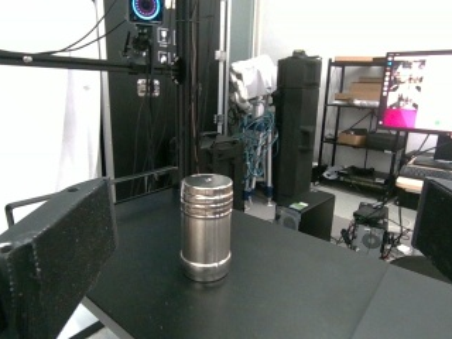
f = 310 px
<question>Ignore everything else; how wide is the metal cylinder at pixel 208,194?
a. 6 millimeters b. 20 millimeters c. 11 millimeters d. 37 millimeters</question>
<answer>d</answer>
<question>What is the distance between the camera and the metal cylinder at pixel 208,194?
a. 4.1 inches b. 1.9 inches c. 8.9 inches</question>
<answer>c</answer>
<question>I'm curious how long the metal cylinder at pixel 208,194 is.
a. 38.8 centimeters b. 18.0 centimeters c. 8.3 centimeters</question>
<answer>c</answer>
